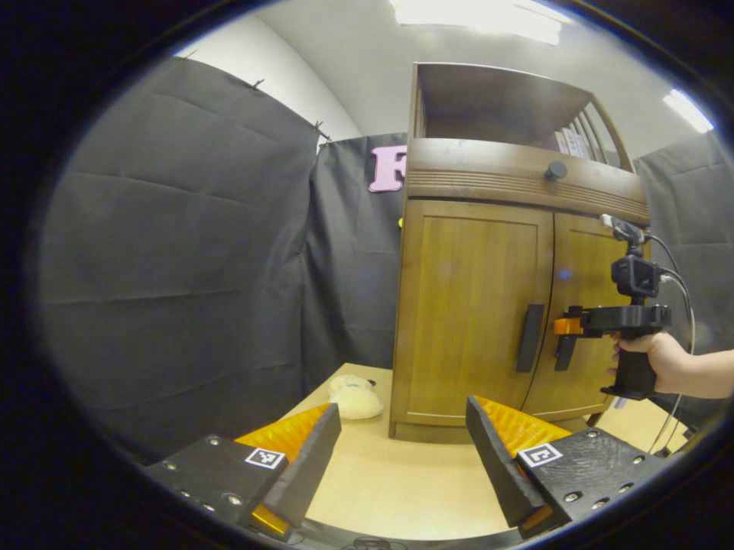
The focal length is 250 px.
Between point (344,220) and point (572,403), the one closer to the camera is point (572,403).
Between the wooden shoe cabinet seen at (476,305) and point (537,427), the one that comes first in depth is point (537,427).
Relative to the camera, the round black knob seen at (555,169) sits at a depth of 13 inches.
